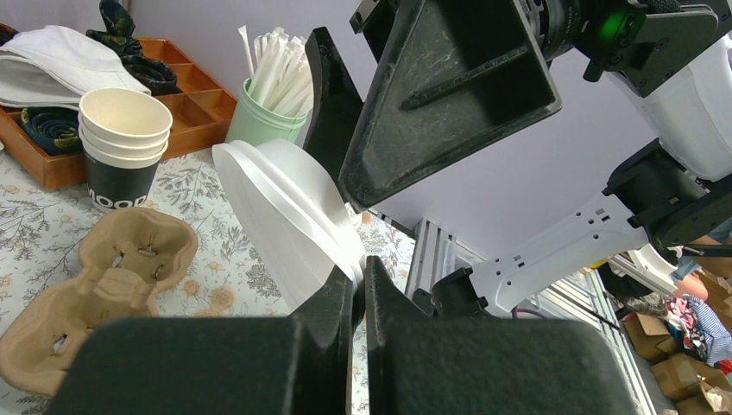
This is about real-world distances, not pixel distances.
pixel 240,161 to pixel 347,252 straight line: 44 mm
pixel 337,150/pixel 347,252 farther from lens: Pixel 337,150
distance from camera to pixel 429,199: 812 mm
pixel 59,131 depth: 454 mm
